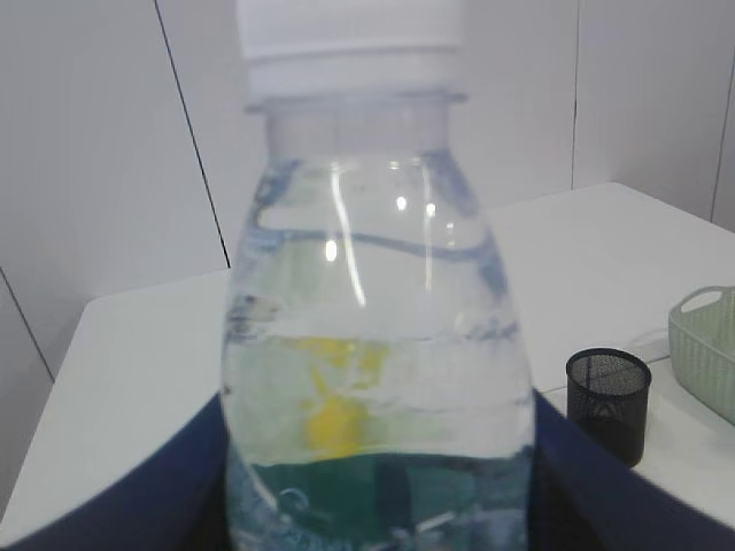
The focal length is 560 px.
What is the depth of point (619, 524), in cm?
6.6
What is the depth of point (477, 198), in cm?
121.0
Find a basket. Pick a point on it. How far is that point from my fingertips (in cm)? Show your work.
Where the fingertips would meet: pixel (379, 405), depth ≈ 12.0 cm
Basket: pixel (693, 335), depth ≈ 64.5 cm
Forward = object depth − fingertip depth = 64.5 − 12.0 = 52.5 cm
Right of the fingertips ≈ 36.5 cm
Down from the fingertips ≈ 5.8 cm
Distance = √(forward² + right² + down²) = √(52.5² + 36.5² + 5.8²) = 64.2 cm
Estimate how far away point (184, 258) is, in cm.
112.3
